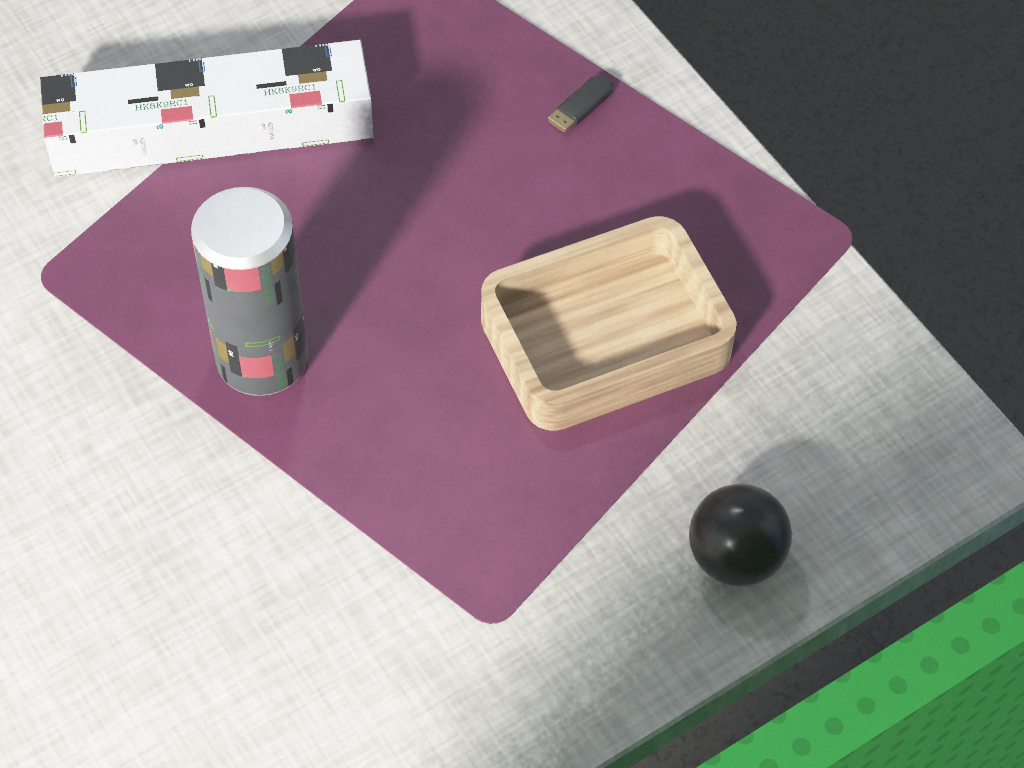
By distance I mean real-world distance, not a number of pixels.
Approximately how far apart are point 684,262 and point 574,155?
4.59 inches

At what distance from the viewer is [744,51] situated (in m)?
2.192

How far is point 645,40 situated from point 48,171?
1.260 feet

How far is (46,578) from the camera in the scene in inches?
45.51

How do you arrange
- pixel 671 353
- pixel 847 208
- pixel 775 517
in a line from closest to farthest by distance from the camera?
1. pixel 775 517
2. pixel 671 353
3. pixel 847 208

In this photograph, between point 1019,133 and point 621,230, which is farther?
point 1019,133

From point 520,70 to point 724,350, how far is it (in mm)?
252

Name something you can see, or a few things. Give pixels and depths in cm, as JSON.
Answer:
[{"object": "tray", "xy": [606, 322], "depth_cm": 124.4}, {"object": "can", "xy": [251, 289], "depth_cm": 112.2}]

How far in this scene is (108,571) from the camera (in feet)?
3.801

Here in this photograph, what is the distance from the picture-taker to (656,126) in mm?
1325

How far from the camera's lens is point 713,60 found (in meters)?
2.185

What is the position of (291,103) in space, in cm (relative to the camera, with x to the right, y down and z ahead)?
(-13.2, -16.8, 127.9)

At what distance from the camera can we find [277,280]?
112.7 centimetres

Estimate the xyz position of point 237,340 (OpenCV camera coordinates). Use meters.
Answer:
(-0.150, -0.024, 1.165)

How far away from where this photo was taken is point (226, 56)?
129.8 centimetres

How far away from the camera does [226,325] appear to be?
3.792ft

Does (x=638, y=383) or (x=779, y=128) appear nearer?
(x=638, y=383)

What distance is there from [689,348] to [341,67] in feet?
0.926
